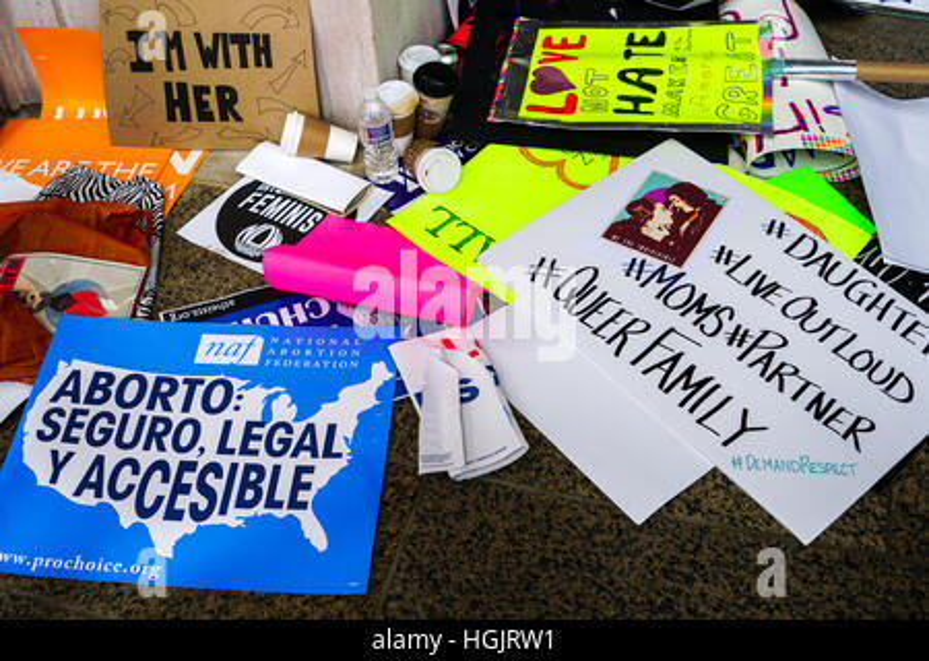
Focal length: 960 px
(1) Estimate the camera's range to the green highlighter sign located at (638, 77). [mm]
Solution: 1908 mm
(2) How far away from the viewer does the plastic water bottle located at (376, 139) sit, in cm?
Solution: 181.6 cm
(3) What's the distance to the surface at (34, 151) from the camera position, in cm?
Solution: 194.2 cm
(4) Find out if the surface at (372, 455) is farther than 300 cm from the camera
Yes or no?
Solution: no
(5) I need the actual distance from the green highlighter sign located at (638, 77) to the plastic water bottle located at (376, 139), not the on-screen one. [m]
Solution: 0.538 m
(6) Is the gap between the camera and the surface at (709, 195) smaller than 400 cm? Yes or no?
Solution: yes
